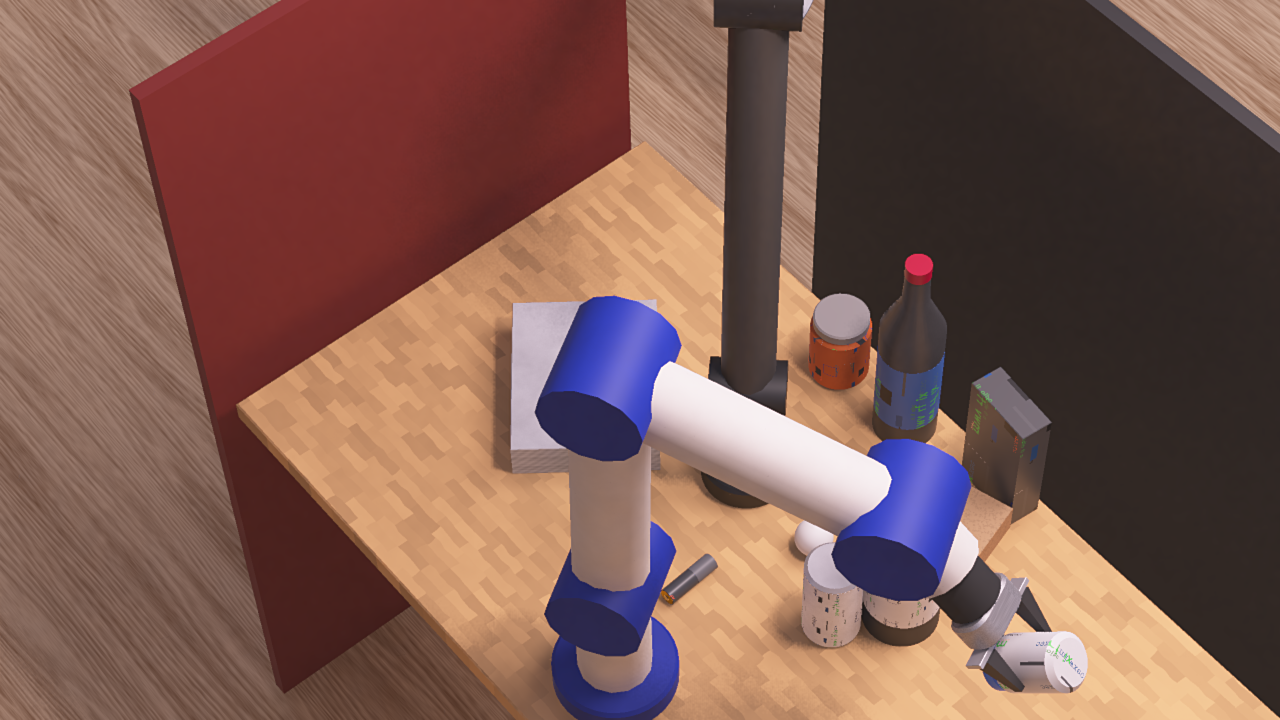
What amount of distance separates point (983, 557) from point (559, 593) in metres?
0.542

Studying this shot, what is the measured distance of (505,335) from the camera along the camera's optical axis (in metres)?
3.464

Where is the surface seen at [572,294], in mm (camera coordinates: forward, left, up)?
(3498, 82, 80)

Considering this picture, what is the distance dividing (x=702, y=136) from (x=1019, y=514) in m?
1.470

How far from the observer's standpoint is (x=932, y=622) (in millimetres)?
3185

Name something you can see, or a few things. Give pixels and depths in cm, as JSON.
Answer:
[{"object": "jar", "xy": [1043, 661], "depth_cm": 282.2}, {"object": "ball", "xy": [810, 537], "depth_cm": 323.8}]

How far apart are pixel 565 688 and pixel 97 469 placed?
4.416 feet

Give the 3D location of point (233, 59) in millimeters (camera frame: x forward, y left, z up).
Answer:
(3071, 433, 320)

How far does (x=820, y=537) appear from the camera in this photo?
3.239m

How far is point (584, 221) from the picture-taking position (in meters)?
3.565

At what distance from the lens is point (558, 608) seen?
298.6 cm

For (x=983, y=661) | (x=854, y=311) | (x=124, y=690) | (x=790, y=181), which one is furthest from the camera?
(x=790, y=181)

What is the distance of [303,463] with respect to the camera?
11.026ft

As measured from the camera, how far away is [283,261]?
3.366 meters

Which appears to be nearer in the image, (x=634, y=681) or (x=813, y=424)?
(x=634, y=681)

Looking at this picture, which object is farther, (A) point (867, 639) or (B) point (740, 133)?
(A) point (867, 639)

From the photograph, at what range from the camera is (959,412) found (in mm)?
4066

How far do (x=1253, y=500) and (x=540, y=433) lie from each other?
0.909m
